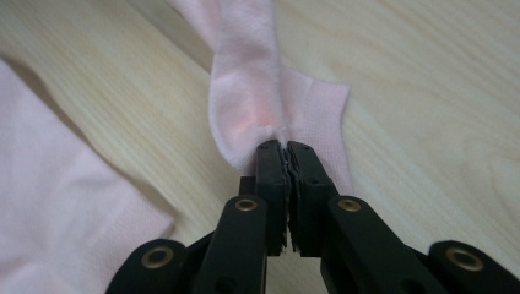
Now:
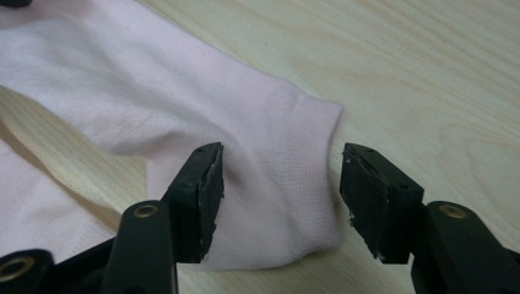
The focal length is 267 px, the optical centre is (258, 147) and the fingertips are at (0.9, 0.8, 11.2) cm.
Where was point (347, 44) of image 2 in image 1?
[384, 52]
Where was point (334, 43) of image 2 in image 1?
[371, 50]
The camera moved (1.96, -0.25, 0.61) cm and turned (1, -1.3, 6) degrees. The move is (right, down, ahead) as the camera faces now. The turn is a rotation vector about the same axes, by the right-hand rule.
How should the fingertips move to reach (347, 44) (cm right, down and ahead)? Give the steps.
In image 1: (384, 52)
Lens distortion: small
Without the rotation = (384, 52) rotated by (-1, 1.3, -6) degrees = (380, 43)
Parallax in x = 380 - 347 = 33 px
Pixels from centre = 380 - 258 = 122 px
Depth = (focal length · move right - pixels from centre · move ahead) / parallax = (267 · 1.96 - 122 · 0.61) / 33 = (523.32 - 74.42) / 33 = 448.9 / 33 = 13.6 cm
Right of the camera = (x - centre x) · depth / focal length = (347 - 258) · 13.6 / 267 = 4.5 cm
Down from the camera = (y - centre y) · depth / focal length = (44 - 147) · 13.6 / 267 = -5.2 cm
Offset = (right, down, depth) - fingertips = (4.5, -5.2, 13.6) - (0.9, 0.8, 11.2) = (3.6, -6.0, 2.4) cm
Would the fingertips close on that exact spot? no
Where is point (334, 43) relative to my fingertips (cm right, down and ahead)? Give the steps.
In image 1: (371, 50)
Lens distortion: small
Without the rotation = (371, 50) rotated by (-1, 1.3, -6) degrees = (367, 43)
Parallax in x = 367 - 334 = 33 px
Pixels from centre = 367 - 258 = 109 px
Depth = (focal length · move right - pixels from centre · move ahead) / parallax = (267 · 1.96 - 109 · 0.61) / 33 = (523.32 - 66.49) / 33 = 456.83 / 33 = 13.8 cm
Right of the camera = (x - centre x) · depth / focal length = (334 - 258) · 13.8 / 267 = 3.9 cm
Down from the camera = (y - centre y) · depth / focal length = (43 - 147) · 13.8 / 267 = -5.4 cm
Offset = (right, down, depth) - fingertips = (3.9, -5.4, 13.8) - (0.9, 0.8, 11.2) = (3.0, -6.2, 2.6) cm
Would the fingertips close on that exact spot? no
